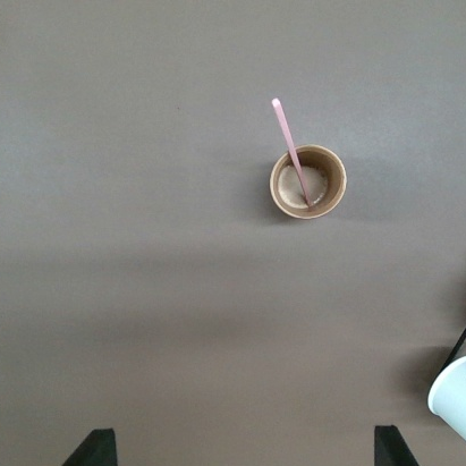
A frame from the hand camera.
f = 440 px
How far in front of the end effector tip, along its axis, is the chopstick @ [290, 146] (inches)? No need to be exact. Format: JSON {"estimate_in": 12}
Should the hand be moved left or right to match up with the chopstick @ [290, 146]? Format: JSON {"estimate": "right"}
